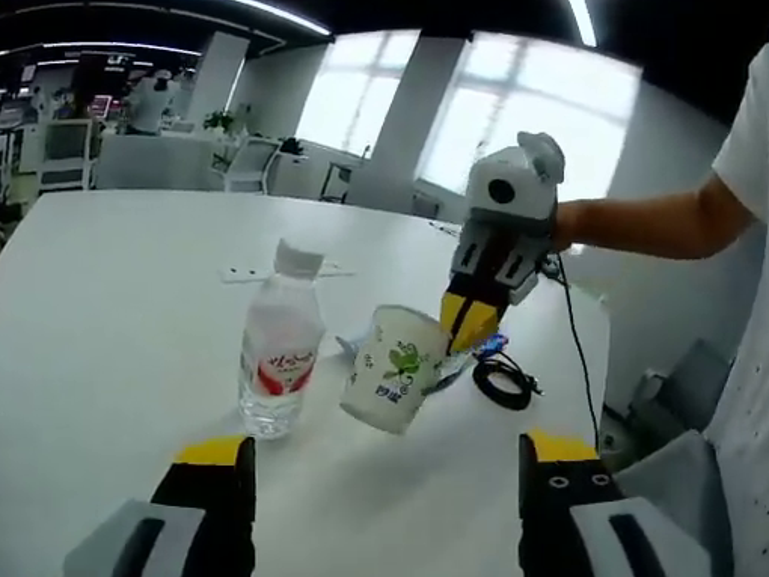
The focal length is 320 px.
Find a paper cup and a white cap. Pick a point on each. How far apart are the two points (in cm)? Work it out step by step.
Paper cup: at (400, 356), depth ≈ 21.6 cm
White cap: at (296, 264), depth ≈ 19.8 cm
Offset across the image ≈ 9.2 cm
Depth offset = 21.6 − 19.8 = 1.8 cm
Straight-line distance = √(offset across the image² + depth offset²) = √(9.2² + 1.8²) = 9.4 cm
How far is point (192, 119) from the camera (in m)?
4.12
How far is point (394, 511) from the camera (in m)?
0.23
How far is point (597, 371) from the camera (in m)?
0.66
